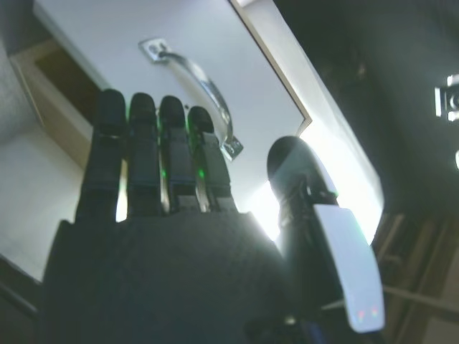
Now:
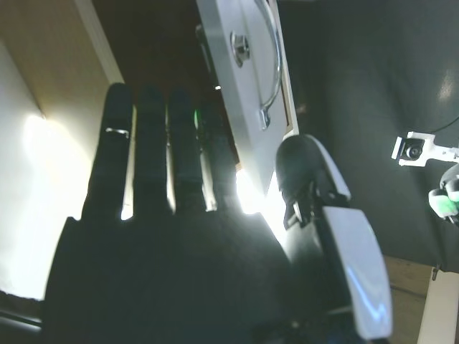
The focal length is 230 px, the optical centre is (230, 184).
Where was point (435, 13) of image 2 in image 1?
out of view
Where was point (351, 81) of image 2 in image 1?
[384, 34]
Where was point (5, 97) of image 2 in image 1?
[70, 184]
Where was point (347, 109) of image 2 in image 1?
[391, 65]
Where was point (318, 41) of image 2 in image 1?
[329, 10]
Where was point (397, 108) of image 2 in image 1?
[454, 41]
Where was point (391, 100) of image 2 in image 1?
[442, 35]
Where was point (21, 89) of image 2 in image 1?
[79, 173]
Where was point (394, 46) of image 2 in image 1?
out of view
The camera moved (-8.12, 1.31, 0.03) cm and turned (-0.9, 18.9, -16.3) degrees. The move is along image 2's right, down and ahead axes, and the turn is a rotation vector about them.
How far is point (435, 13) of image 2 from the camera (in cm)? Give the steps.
Match in image 1: out of view, so can't triangulate
Depth by eye ≈ 54.7 cm
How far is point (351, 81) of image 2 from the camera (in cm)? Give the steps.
Match in image 1: (384, 34)
Lens distortion: too large to triangulate
Depth by eye ≈ 74.5 cm
